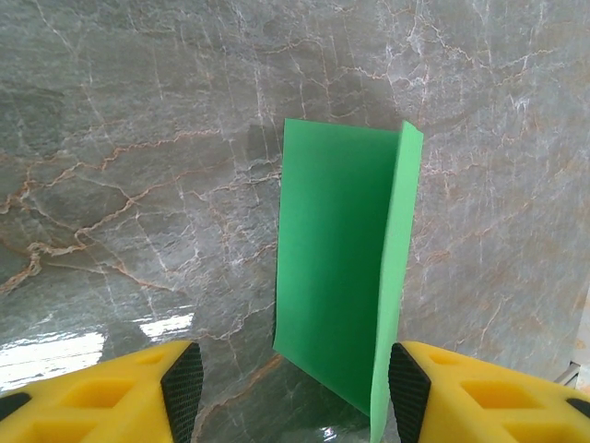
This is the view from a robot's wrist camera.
For this image, determine the depth of point (285, 135). [cm] Roughly is fine. Write numbers in words.
fifteen centimetres
I want to know how far point (21, 53) is from the camera. [cm] Roughly is fine. Write numbers in words.
nine centimetres
What distance separates point (445, 58) from the camera, in cm? Roughly is fine. Write numbers in words.
twenty centimetres
Point (130, 256) is how far from the camera, in cm? Roughly is fine. Write numbers in words.
twelve centimetres
Which is closer to where the photo was taken from, point (497, 152) or point (311, 239)?
point (311, 239)
Judging from the image, how far is point (497, 152) from point (130, 256), in cm? Roughly is fine. Write numbers in words.
twenty-six centimetres
Checking: how far is point (224, 109) from my camera right now, in cm? Roughly is fine. Write numbers in words.
thirteen centimetres
From point (445, 58), how far is point (224, 109), in cm? Roughly is fine. Write numbers in words.
fourteen centimetres
